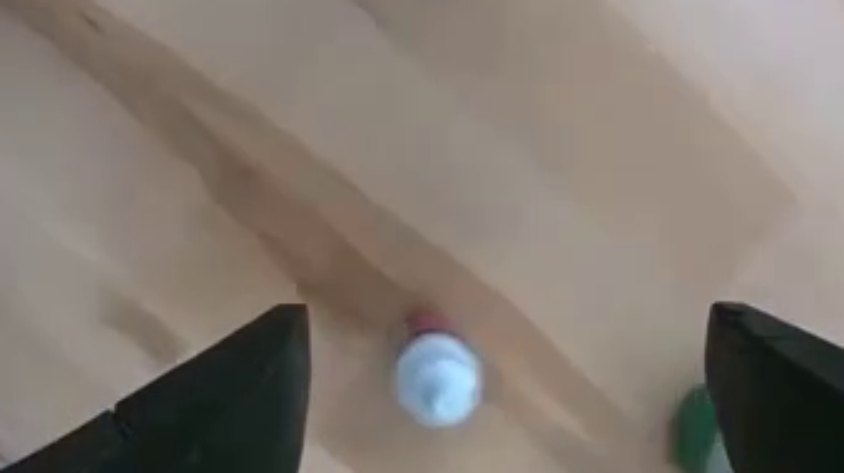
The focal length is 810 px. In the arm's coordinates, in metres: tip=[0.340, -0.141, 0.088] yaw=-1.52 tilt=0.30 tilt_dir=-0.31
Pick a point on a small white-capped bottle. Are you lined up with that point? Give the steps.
Small white-capped bottle: at (436, 379)
Spot straight below the gripper: (453, 257)
Offset right in the image ~ -0.008 m
Offset up in the image ~ -0.021 m
Image right, in the arm's axes = (cos(yaw), sin(yaw)) = (cos(-1.52), sin(-1.52)) = (0.051, -0.999)
Image up, in the arm's axes = (-sin(yaw), cos(yaw)) = (0.999, 0.051)
Move = offset right * image right + offset up * image up = -0.008 * (0.051, -0.999) + (-0.021) * (0.999, 0.051) = (-0.021, 0.007) m
Goal = tip + move = (0.340, -0.141) + (-0.021, 0.007) = (0.319, -0.134) m
Length of the move = sqrt((-0.021)**2 + 0.007**2) = 0.022 m
Lined up (within 0.02 m)? 0.022 >= 0.02, so no
